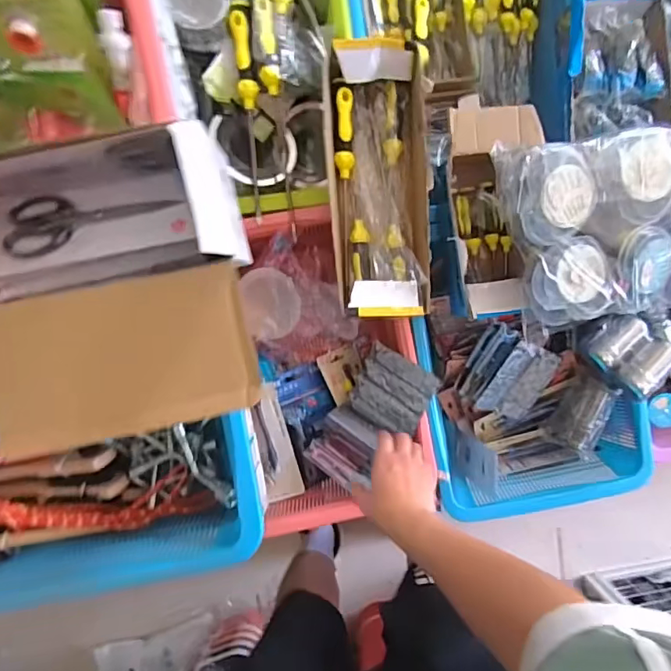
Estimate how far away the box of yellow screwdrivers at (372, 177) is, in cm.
64.2
